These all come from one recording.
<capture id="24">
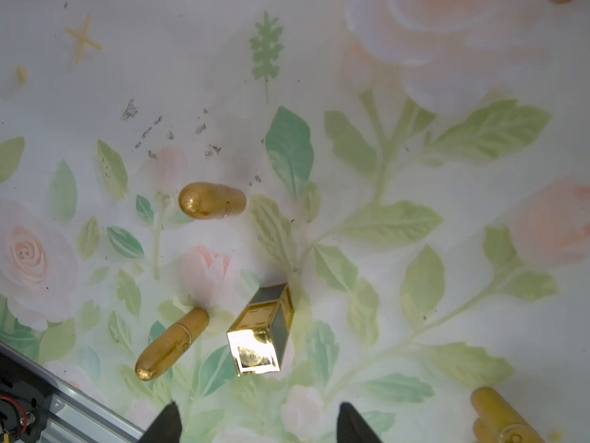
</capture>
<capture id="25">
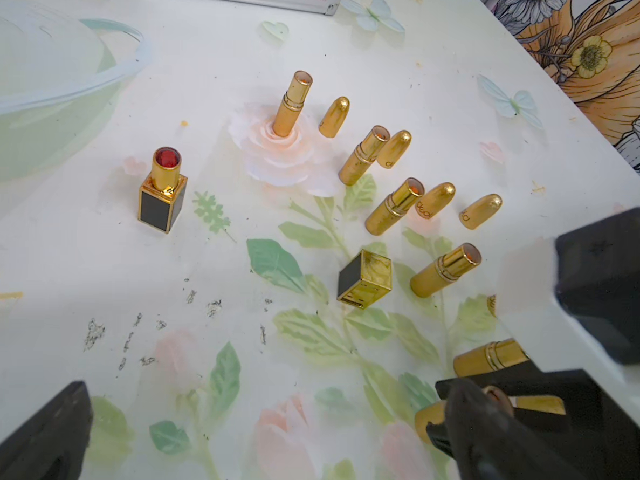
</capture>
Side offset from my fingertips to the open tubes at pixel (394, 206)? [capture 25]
Just about 3.8 inches to the right.

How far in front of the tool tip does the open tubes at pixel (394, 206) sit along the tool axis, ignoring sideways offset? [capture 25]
7.6 inches along the approach axis.

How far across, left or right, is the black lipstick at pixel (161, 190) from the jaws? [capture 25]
Probably 2.8 inches to the left.

